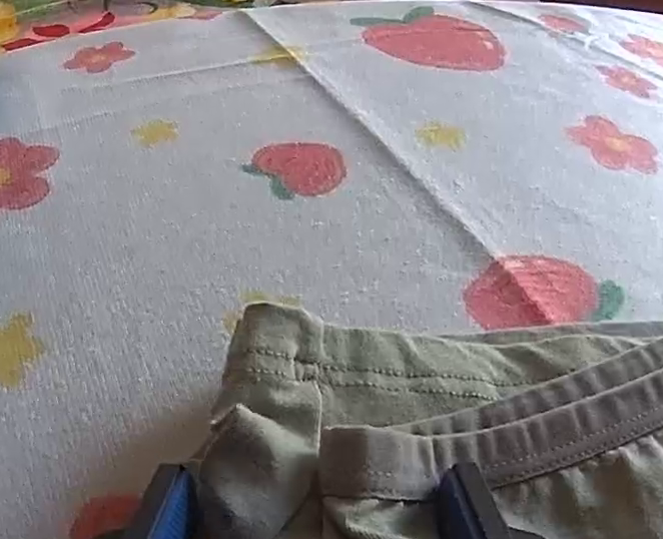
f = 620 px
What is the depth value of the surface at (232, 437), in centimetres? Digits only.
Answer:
11.3
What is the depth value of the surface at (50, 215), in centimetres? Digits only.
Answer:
19.3
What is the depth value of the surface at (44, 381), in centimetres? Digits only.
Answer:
14.6
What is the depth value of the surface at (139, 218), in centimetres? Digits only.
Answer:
19.1
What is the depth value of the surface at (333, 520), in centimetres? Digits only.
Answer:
10.7
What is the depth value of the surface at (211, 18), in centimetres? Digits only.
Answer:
31.5
